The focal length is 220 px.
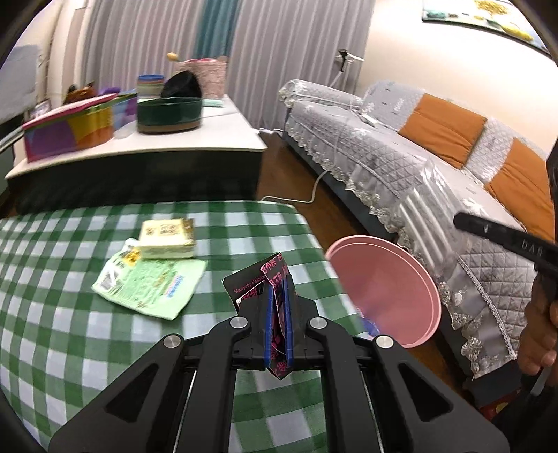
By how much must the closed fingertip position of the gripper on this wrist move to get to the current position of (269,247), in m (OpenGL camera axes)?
(-0.014, 0.007, -0.163)

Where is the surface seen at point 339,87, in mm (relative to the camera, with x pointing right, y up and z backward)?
(629, 1451, -1832)

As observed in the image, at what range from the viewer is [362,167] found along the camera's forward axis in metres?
0.810

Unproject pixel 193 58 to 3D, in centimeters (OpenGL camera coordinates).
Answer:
(-76.8, 151.2, -135.4)

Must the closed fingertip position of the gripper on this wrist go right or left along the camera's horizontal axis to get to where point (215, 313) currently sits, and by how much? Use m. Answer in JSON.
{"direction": "left", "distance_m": 0.066}

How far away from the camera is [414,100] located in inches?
43.94

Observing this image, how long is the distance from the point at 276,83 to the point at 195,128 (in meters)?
1.885

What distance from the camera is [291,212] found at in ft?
1.218

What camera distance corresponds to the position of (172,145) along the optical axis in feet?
0.920

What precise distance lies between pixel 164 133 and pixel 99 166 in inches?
5.25

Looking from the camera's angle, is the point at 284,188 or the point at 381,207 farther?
the point at 284,188

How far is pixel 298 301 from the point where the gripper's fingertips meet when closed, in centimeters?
3.8

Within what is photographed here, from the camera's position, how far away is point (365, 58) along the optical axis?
1.640 metres

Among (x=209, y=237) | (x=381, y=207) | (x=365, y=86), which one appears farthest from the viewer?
(x=365, y=86)

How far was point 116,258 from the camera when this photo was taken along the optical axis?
204 mm

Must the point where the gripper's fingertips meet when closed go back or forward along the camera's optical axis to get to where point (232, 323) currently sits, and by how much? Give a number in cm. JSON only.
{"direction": "back", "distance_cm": 5.6}

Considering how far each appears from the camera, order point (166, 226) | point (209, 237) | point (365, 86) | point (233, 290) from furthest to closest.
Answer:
point (365, 86)
point (209, 237)
point (166, 226)
point (233, 290)

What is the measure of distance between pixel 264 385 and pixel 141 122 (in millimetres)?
438

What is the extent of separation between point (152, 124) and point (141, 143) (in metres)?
0.056

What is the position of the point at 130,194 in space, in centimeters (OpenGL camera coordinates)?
(-24.7, 5.4, -29.0)

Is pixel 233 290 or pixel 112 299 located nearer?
pixel 233 290

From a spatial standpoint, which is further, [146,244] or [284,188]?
[284,188]

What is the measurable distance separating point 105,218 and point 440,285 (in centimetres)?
80.5

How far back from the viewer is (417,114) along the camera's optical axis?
3.285 ft

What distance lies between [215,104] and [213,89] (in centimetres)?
12.1

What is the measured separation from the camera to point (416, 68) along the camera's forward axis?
43.30 inches

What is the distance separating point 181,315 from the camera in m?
0.189
